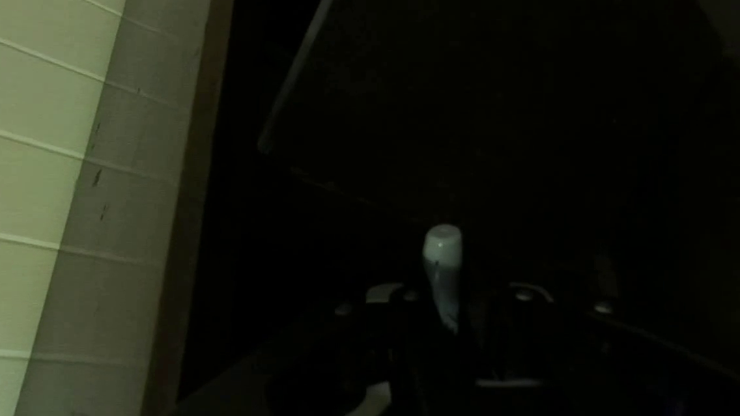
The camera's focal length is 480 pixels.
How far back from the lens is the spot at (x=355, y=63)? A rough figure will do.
0.17 m.

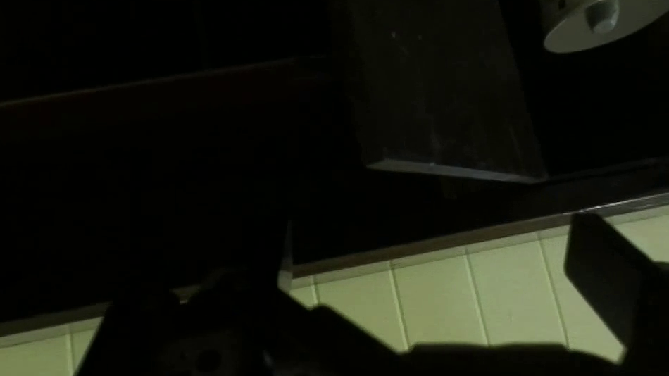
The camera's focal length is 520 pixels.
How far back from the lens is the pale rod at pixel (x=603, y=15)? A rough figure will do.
0.32 m.

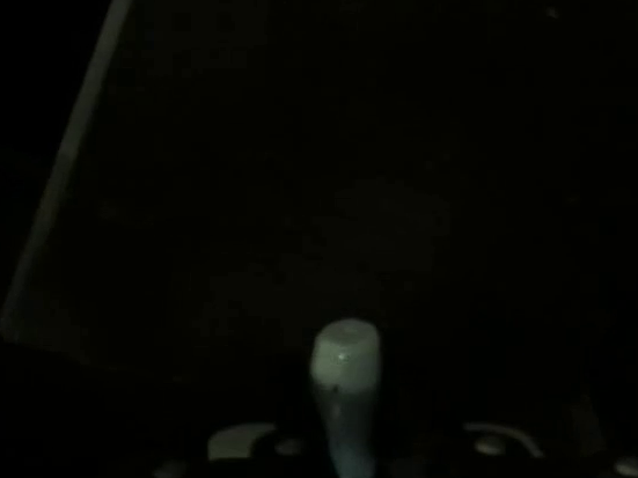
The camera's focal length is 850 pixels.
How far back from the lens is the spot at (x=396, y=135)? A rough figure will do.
0.22 m.

